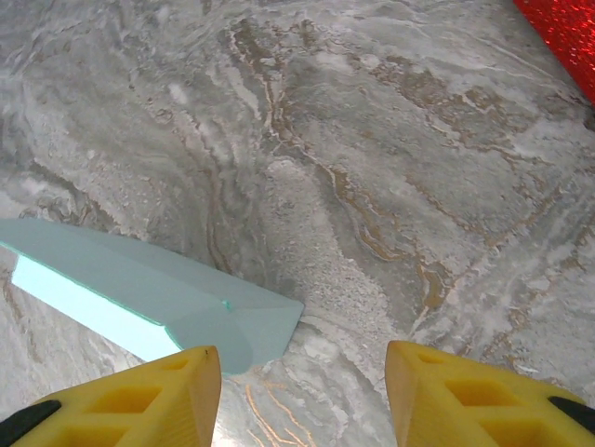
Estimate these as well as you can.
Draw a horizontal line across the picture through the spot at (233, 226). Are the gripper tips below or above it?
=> The gripper tips appear below the spot at (233, 226) in the picture.
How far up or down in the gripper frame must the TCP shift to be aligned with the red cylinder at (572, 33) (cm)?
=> It's 8.3cm up.
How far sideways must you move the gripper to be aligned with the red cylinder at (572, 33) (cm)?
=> It's 16.6cm right.
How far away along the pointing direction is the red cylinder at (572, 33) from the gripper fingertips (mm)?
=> Around 178mm forward.
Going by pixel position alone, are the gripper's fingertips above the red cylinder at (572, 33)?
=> No.
